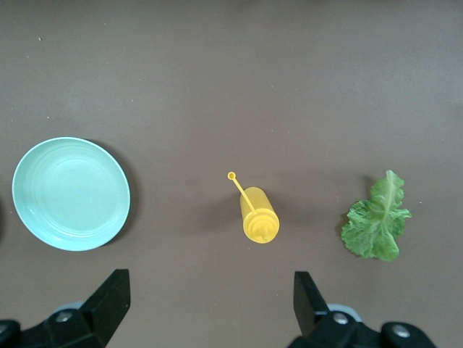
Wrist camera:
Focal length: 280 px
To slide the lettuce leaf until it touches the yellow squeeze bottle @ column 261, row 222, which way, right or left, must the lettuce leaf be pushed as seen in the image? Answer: left
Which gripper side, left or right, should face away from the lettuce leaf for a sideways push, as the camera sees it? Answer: left
